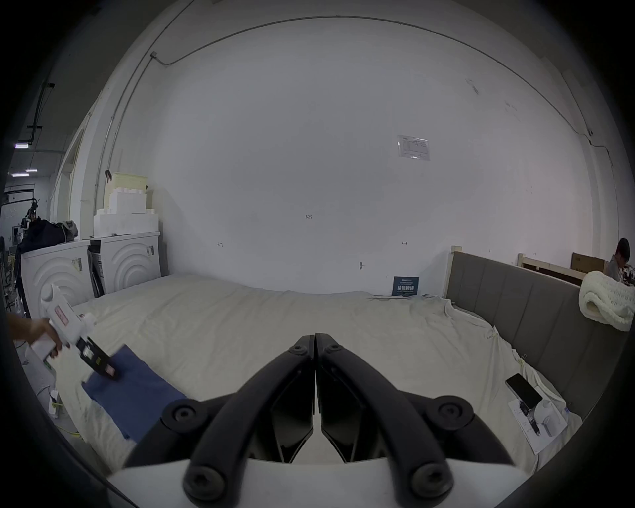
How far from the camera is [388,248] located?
3.654ft

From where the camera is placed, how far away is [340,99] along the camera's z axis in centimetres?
100.1

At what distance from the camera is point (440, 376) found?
38.7 cm

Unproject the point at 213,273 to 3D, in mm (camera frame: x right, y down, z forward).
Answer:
(-790, 138, 1277)

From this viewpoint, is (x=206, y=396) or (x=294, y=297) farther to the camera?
(x=294, y=297)

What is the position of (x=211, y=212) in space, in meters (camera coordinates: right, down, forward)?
(-0.778, -0.306, 1.215)

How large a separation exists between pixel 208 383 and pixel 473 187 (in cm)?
171.4

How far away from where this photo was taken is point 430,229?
3.485ft

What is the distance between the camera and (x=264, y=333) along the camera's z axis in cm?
63.6

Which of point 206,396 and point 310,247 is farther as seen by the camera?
point 310,247

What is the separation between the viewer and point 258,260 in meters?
1.218

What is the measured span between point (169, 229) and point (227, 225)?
25.61 inches

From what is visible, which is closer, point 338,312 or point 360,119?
point 338,312

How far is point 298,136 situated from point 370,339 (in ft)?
3.991

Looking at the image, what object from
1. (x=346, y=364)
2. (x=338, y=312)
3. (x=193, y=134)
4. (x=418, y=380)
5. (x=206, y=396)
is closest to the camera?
(x=346, y=364)

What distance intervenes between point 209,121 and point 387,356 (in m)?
1.892

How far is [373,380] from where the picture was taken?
0.059m

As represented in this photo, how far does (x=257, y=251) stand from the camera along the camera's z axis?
1211 mm

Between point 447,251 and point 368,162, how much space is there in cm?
78.0

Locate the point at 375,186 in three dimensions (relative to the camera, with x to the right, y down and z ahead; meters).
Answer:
(0.353, -0.421, 1.070)

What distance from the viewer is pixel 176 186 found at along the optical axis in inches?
48.23

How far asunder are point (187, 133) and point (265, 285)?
1.488 metres

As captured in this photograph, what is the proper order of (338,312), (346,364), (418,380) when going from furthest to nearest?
1. (338,312)
2. (418,380)
3. (346,364)
